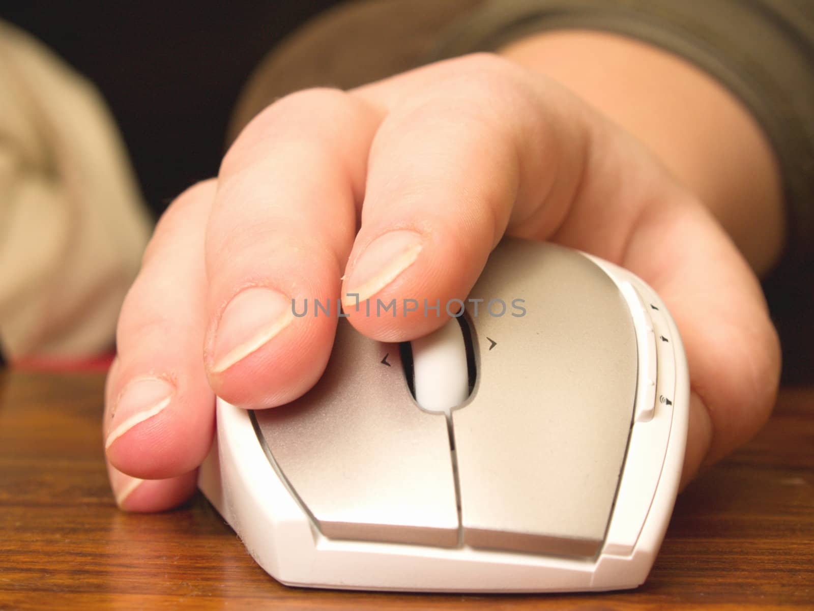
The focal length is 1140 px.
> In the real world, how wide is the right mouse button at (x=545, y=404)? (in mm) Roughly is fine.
roughly 24 mm
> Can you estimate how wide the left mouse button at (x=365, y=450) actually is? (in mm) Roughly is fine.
roughly 26 mm
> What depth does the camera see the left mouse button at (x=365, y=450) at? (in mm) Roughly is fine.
roughly 149 mm
